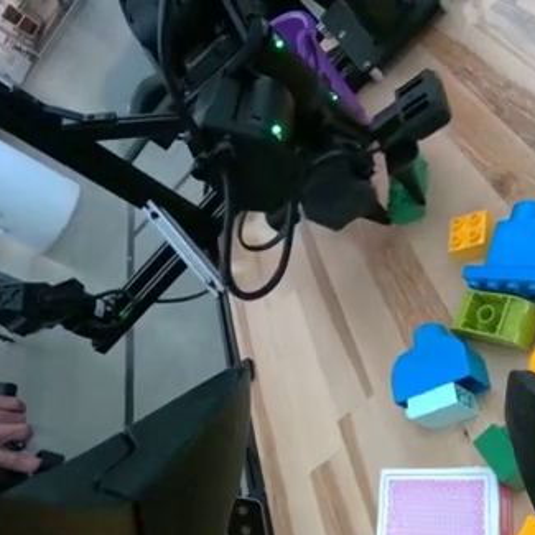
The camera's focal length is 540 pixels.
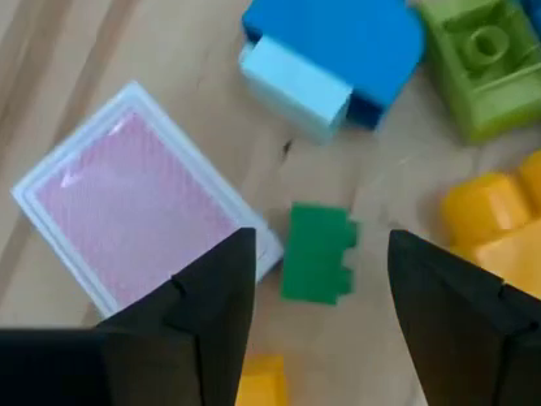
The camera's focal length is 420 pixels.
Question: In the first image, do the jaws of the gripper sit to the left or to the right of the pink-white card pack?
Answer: Left

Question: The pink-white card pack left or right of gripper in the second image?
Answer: Left

